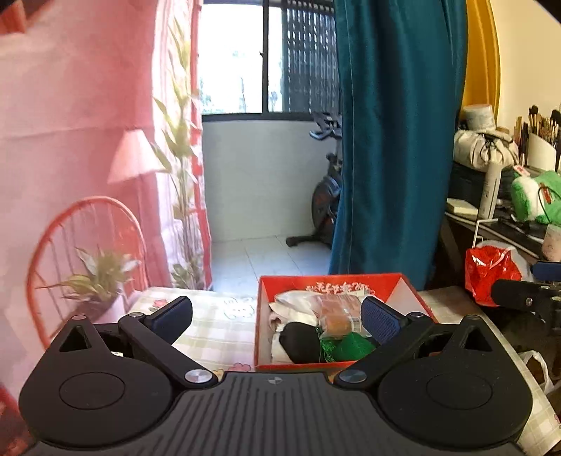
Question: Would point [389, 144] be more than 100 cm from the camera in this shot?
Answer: No.

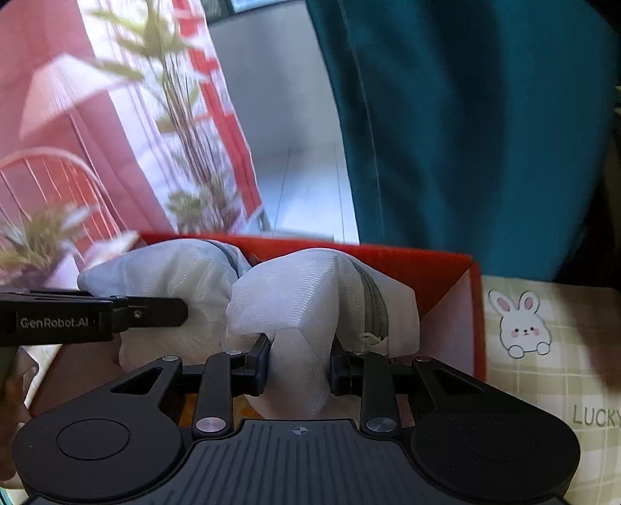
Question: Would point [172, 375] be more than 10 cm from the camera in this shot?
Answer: No.

